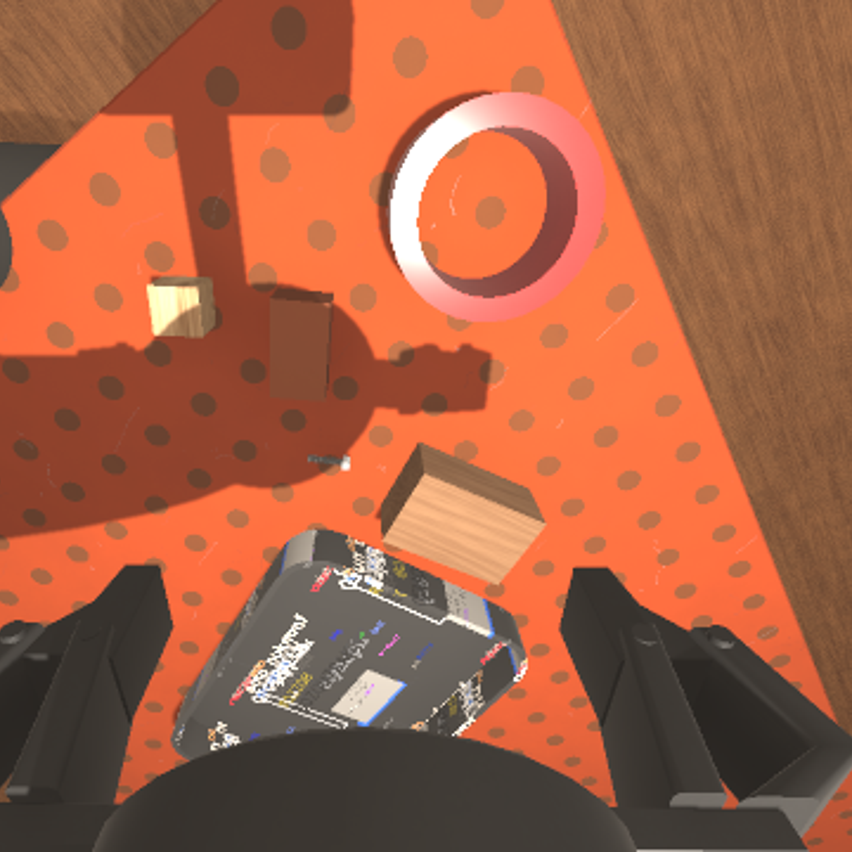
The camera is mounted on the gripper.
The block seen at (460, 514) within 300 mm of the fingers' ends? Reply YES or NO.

YES

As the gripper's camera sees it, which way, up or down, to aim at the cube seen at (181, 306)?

up

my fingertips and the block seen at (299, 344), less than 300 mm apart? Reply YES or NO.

YES

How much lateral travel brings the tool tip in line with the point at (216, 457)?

left by 107 mm

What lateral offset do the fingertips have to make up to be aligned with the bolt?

left by 26 mm

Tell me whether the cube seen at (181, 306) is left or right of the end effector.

left

